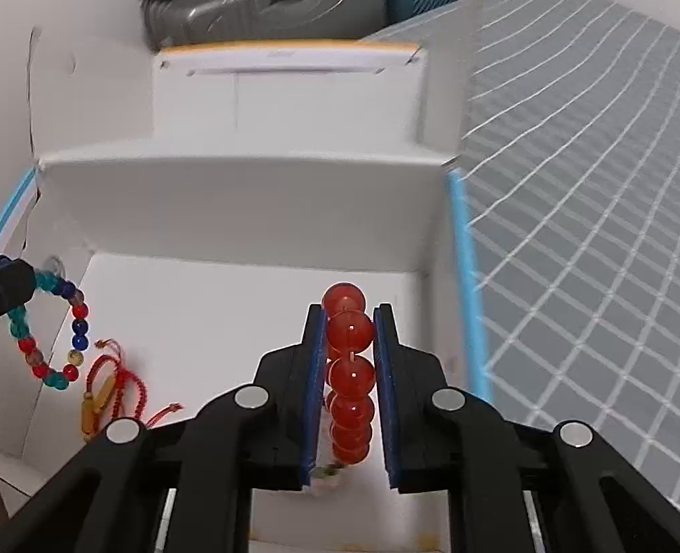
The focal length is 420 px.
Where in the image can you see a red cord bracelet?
[114, 385]

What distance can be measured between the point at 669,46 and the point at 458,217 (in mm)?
884

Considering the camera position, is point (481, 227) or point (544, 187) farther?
point (544, 187)

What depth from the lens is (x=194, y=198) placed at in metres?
0.30

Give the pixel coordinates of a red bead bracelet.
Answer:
(350, 378)

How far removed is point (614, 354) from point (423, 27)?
0.67 metres

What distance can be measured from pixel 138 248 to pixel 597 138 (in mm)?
592

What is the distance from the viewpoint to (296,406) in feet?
0.26

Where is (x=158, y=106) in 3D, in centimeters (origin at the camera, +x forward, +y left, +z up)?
(46.7, 23.8, 21.1)

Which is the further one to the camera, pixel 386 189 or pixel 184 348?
pixel 184 348

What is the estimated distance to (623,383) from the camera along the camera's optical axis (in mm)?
276

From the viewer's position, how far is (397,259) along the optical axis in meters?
0.33

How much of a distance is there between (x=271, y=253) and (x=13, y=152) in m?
0.71

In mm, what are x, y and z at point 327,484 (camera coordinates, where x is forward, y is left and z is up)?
(254, 9, -140)

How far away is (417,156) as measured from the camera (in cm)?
25.3

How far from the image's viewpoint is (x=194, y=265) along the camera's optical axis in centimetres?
36.1

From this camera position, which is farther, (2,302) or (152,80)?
(152,80)

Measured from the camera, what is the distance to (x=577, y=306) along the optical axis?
32.5cm

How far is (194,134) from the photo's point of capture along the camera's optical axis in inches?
18.81
